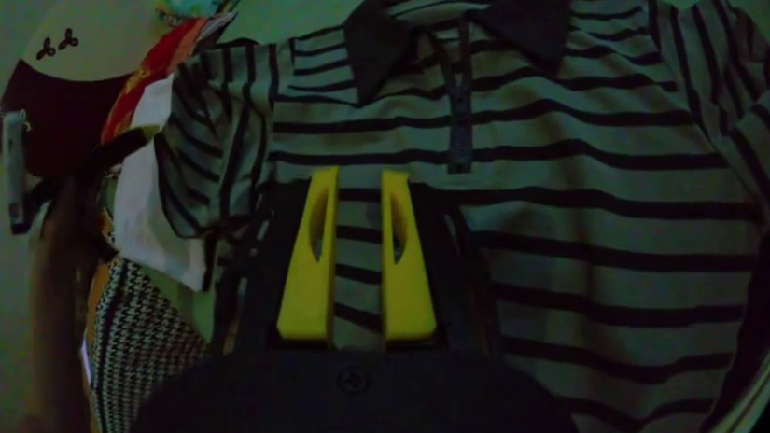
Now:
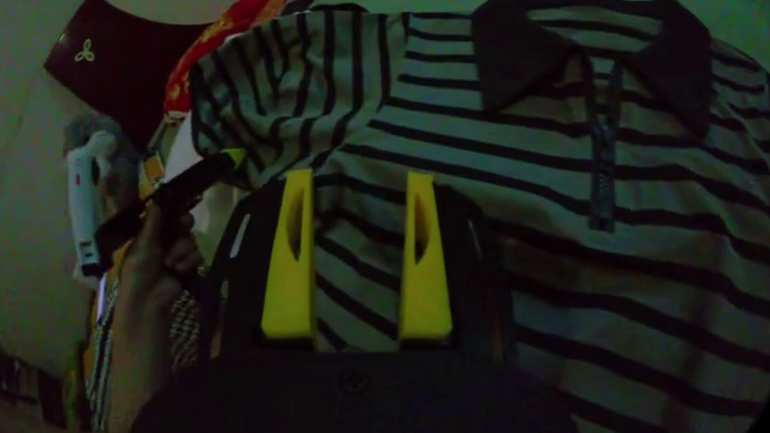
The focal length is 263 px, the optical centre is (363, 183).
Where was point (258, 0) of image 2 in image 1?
[171, 43]
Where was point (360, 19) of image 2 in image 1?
[253, 50]
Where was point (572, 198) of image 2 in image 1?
[434, 152]
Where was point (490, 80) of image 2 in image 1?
[361, 75]
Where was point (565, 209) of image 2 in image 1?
[431, 162]
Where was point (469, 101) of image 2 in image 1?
[348, 96]
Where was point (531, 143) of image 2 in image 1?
[397, 116]
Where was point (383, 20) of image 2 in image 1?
[273, 48]
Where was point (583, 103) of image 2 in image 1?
[440, 69]
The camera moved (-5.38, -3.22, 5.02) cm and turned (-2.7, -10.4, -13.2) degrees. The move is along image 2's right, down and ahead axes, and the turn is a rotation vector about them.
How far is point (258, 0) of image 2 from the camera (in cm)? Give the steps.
In image 1: (171, 43)
Lens distortion: too large to triangulate
Depth by eye ~ 74.3 cm
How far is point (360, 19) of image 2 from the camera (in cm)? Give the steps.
In image 1: (253, 50)
Lens distortion: too large to triangulate
Depth by eye ~ 36.6 cm
